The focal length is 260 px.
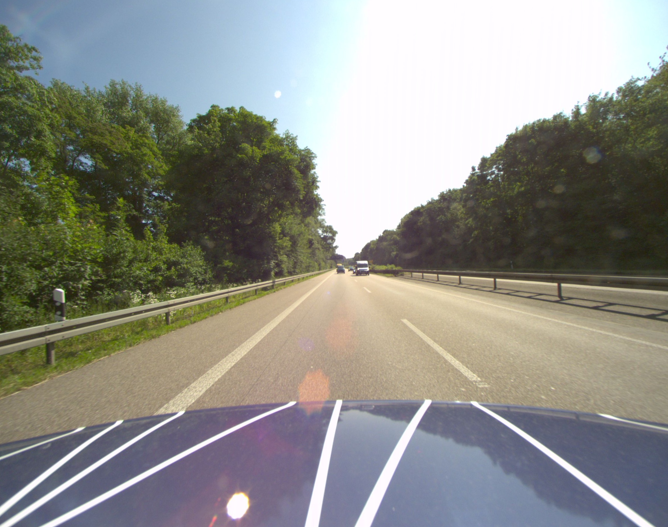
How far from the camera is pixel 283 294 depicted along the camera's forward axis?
54.8ft

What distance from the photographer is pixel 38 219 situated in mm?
6753

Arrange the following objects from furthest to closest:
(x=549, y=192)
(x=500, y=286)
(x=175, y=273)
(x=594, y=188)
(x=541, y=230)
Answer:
1. (x=549, y=192)
2. (x=541, y=230)
3. (x=594, y=188)
4. (x=500, y=286)
5. (x=175, y=273)

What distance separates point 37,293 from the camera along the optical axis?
6.12 meters

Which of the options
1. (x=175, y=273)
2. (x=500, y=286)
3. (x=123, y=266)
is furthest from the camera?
(x=500, y=286)

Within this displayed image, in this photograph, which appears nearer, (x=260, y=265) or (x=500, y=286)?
(x=500, y=286)

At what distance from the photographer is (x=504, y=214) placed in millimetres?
37987

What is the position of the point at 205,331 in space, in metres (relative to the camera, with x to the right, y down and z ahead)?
(-3.55, 1.90, 7.31)

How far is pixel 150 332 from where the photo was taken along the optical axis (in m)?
7.45

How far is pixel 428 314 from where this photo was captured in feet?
28.2

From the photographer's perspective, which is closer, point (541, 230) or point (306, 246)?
point (541, 230)

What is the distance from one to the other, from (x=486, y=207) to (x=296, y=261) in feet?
98.3

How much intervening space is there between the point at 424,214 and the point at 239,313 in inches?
2621

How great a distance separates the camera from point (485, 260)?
44.3 metres

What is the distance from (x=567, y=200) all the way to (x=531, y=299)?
27.1 metres

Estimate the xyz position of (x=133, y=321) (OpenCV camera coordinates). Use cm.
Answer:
(-522, 151, 692)

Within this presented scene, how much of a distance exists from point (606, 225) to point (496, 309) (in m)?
24.4

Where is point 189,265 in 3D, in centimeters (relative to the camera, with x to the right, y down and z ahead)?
(-607, 10, 1123)

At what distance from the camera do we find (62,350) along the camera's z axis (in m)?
5.32

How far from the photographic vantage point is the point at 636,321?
245 inches

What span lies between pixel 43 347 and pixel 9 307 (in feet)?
5.07

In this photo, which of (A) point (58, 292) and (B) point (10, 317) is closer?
(B) point (10, 317)

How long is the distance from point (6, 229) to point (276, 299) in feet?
31.9
